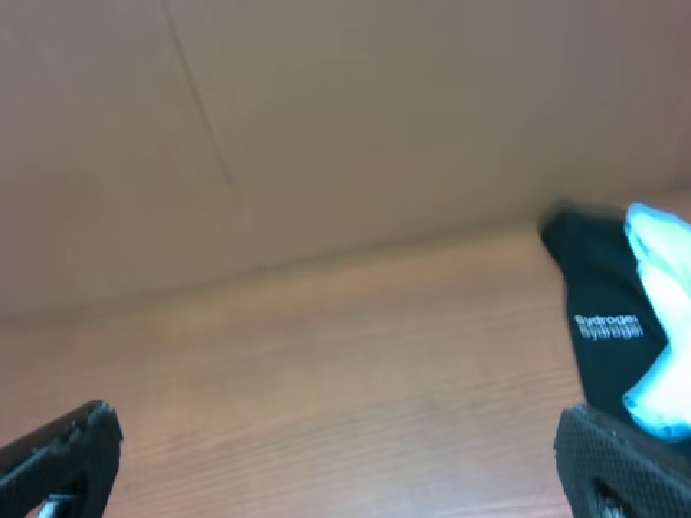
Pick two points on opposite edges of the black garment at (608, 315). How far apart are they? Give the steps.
Actual size ≈ 8.6 cm
Endpoints: (569, 326), (649, 304)
Apparent size = sqrt((649 - 569)^2 + (326 - 304)^2) = 83 px
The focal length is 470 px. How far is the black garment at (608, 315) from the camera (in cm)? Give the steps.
Distance from the camera = focal length * actual size / apparent size = 470 * 8.6 / 83 = 48.7 cm
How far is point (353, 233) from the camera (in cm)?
66.4
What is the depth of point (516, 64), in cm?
52.5
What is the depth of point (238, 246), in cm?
65.9
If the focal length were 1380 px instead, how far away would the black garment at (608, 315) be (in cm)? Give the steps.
Distance from the camera = focal length * actual size / apparent size = 1380 * 8.6 / 83 = 143.0 cm
